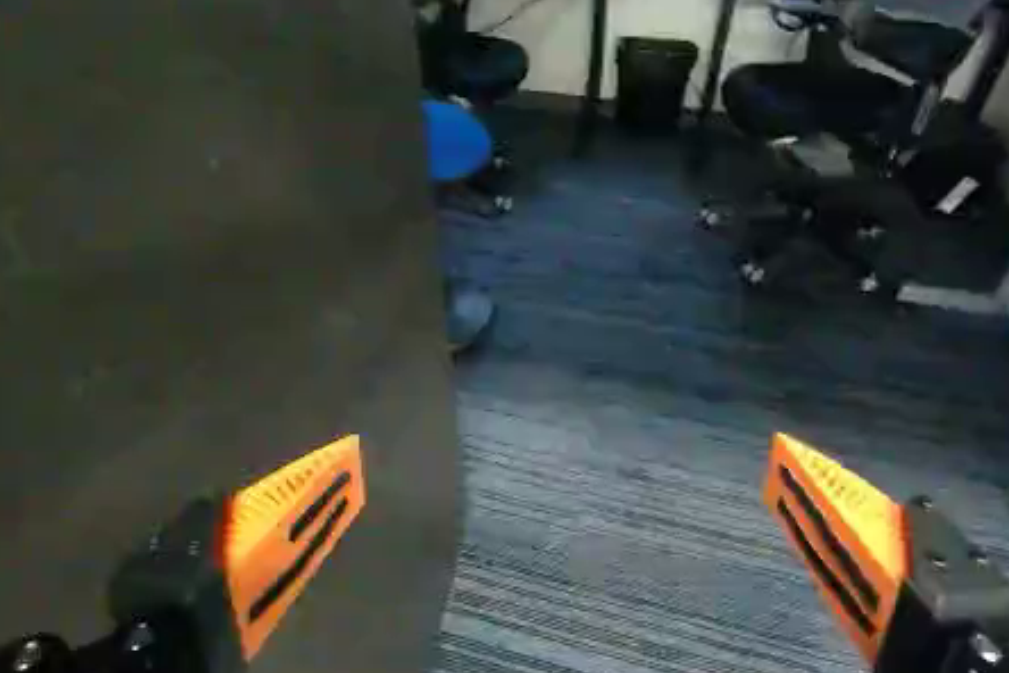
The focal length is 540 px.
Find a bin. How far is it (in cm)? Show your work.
Location: (655, 82)
Edges: (616, 86), (685, 86)
Apparent size = 685 − 616 = 69 px
Actual size ≈ 31.8 cm
Depth = focal length × actual size ÷ apparent size = 540 × 31.8 ÷ 69 = 248.9 cm
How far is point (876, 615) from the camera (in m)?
0.121
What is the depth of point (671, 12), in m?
2.492
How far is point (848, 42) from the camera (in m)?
1.611
